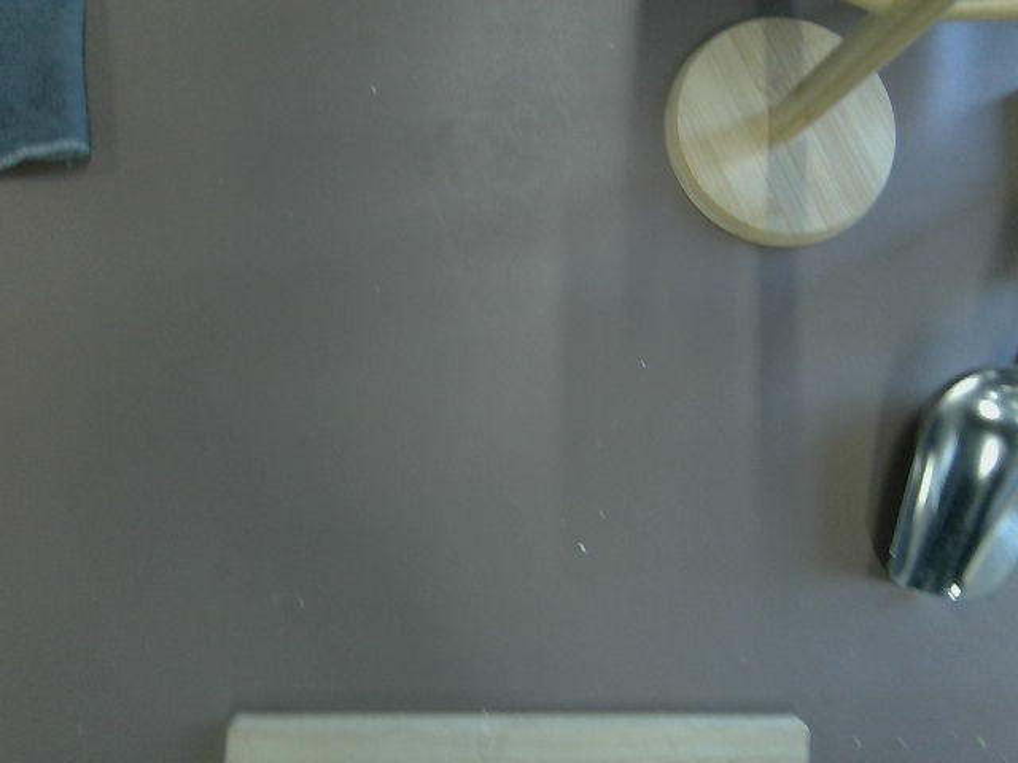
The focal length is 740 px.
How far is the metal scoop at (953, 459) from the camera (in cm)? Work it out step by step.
Actual span ≈ 12.9 cm
Endpoints: (953, 383), (953, 598)
Span in the image = 598 - 383 = 215 px
Distance from the camera = focal length · actual span / span in the image = 740 · 12.9 / 215 = 44.4 cm
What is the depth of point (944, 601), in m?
0.453
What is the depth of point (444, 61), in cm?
46.0
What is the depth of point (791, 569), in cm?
44.7
